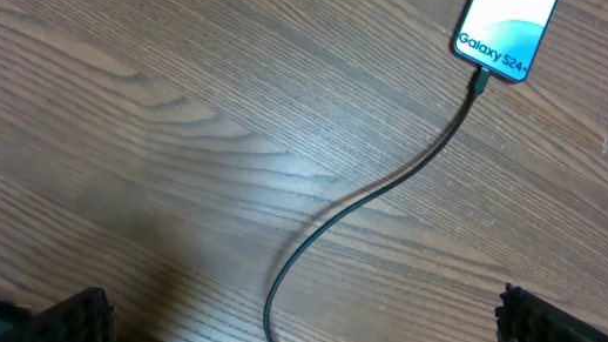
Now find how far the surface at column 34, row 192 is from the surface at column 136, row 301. 11.6 centimetres
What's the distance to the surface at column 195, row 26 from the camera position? 30.8 centimetres
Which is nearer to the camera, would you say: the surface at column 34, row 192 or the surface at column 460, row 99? the surface at column 34, row 192
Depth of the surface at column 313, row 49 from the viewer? 32.3 centimetres
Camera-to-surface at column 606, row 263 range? 36.5 centimetres
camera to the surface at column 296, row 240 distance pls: 31.9 centimetres
